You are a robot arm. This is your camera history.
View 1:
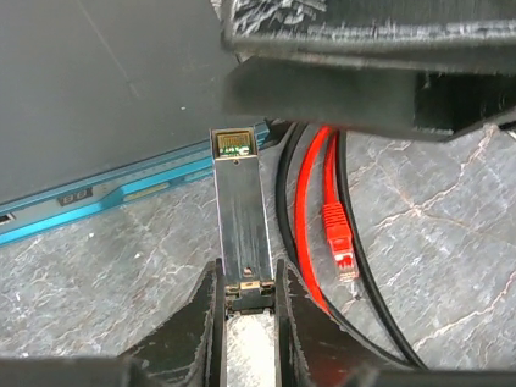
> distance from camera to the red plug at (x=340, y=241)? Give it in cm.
That's 25.8 centimeters.
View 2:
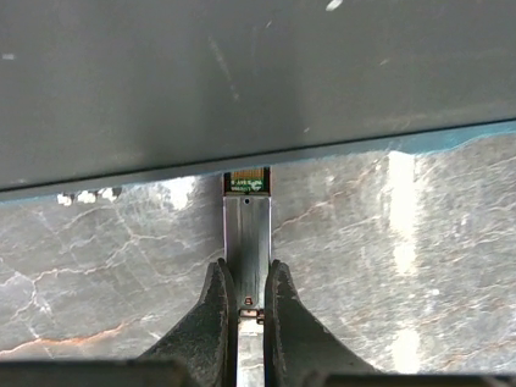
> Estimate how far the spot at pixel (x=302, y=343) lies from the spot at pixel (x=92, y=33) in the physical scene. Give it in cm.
Straight line: 7.0 centimeters.
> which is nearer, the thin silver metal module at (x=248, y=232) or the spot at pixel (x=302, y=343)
I'd say the spot at pixel (x=302, y=343).
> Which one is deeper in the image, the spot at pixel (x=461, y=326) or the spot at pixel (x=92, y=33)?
That's the spot at pixel (x=461, y=326).
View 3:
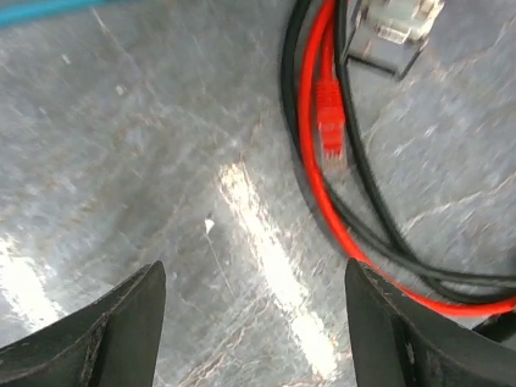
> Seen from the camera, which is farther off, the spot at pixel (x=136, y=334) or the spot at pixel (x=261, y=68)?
I think the spot at pixel (x=261, y=68).
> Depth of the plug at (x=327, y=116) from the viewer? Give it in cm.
About 22.6 centimeters from the camera.
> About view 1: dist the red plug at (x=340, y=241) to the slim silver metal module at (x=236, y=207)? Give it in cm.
13.7 centimeters or so.
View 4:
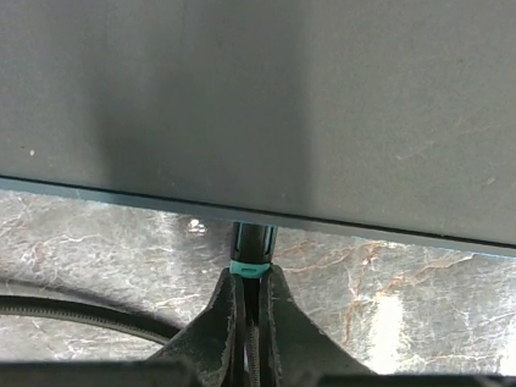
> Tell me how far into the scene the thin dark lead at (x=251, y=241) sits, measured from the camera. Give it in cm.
That's 13.2 centimeters.
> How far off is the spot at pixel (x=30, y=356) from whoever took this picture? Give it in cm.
17.3 centimeters or so.
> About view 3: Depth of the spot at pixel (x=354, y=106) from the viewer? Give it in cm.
That's 24.7 centimeters.
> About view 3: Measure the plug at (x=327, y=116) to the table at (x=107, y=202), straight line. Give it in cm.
Around 10.8 centimeters.
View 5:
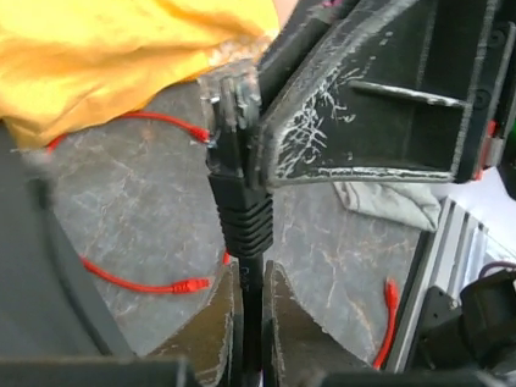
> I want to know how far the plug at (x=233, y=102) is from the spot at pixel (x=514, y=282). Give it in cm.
Somewhere around 44.9 centimeters.
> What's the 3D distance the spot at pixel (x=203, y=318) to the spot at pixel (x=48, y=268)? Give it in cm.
About 30.9 centimeters.
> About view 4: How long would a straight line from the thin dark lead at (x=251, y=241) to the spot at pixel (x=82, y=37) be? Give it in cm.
Best guess: 7.1 centimeters.
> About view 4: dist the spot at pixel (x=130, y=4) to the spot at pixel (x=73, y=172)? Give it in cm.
About 3.3 centimeters.
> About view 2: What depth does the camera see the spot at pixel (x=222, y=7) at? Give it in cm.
9.1 centimeters.
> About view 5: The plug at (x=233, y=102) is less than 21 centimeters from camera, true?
Yes.
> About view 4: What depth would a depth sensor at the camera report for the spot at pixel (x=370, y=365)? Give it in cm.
Roughly 17.9 centimeters.
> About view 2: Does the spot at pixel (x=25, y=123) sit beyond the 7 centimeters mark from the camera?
Yes.
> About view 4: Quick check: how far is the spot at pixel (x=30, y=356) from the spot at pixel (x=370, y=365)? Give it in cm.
12.8 centimeters or so.
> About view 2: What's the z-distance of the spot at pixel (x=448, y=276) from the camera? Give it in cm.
I'd say 16.2 centimeters.
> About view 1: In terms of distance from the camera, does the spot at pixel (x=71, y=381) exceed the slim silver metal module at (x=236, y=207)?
No.
